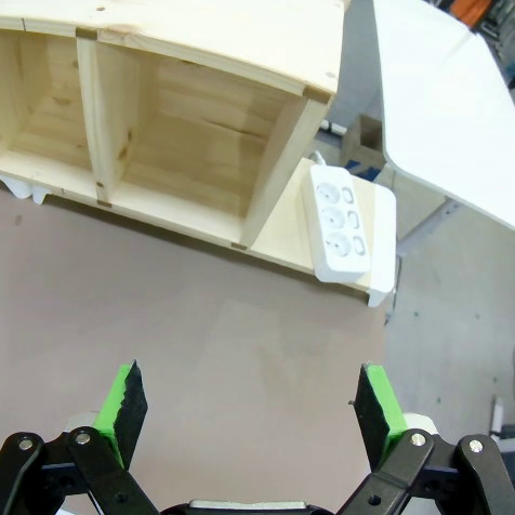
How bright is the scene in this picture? The scene is brightly lit, with the pale surfaces near the top looking especially bright.
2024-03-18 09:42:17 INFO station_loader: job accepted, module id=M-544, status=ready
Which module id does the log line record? The log line records module id M-544.
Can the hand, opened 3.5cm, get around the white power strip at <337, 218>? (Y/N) N
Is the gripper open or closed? The gripper is open, with its two fingers spread wide apart.
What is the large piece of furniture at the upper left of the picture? A light wooden shelf unit
